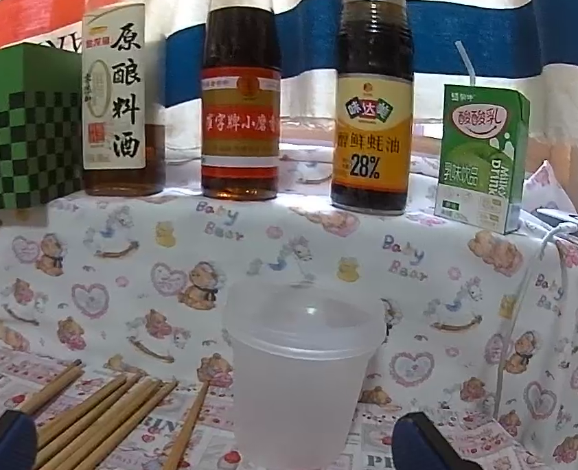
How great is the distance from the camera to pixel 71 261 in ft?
1.002

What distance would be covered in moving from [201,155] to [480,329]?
269 millimetres

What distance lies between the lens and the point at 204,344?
1.028 feet

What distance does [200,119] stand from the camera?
0.322 m

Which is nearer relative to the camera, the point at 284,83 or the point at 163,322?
the point at 163,322

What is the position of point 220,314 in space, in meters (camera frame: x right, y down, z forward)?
(-0.051, 0.059, 0.307)

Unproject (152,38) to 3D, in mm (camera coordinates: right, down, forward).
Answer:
(-103, -165, 305)

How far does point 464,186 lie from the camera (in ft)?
1.003

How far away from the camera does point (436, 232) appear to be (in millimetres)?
284

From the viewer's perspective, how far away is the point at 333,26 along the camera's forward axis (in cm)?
30.6

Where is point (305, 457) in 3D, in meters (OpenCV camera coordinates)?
(0.014, 0.132, 0.228)

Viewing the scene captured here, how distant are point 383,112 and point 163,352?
0.819ft

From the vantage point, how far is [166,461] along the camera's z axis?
222 millimetres

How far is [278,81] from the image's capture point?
0.313m

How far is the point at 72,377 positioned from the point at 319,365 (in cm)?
22.1

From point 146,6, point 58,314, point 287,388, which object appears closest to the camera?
point 287,388

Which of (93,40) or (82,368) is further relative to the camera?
(82,368)

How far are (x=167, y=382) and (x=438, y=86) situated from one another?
13.23 inches

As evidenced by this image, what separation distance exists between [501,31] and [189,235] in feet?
1.043

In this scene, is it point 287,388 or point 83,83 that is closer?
point 287,388

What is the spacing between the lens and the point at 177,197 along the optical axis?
30.8cm

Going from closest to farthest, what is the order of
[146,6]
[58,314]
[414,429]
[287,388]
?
1. [414,429]
2. [287,388]
3. [146,6]
4. [58,314]

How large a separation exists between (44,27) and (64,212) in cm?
24.3
